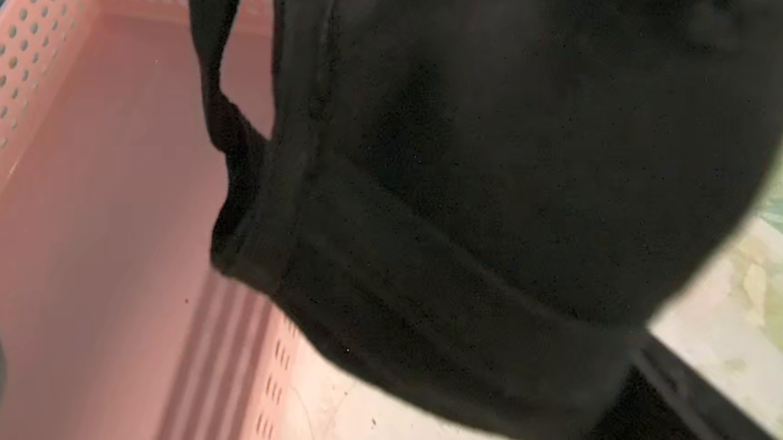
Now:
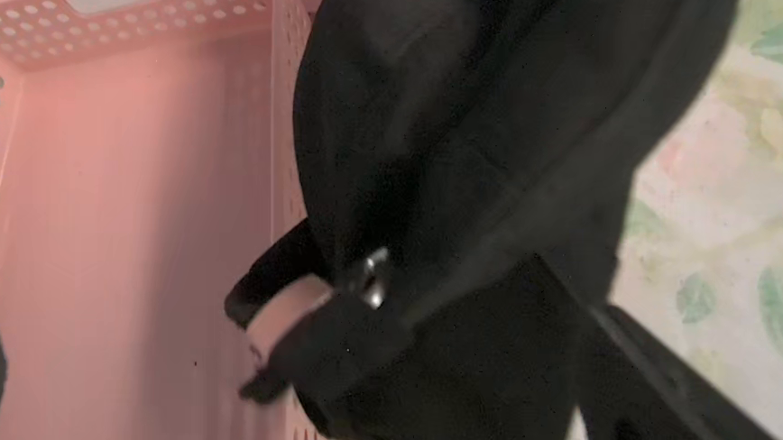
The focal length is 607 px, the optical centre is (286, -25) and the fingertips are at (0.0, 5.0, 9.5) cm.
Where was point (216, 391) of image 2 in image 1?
[200, 330]
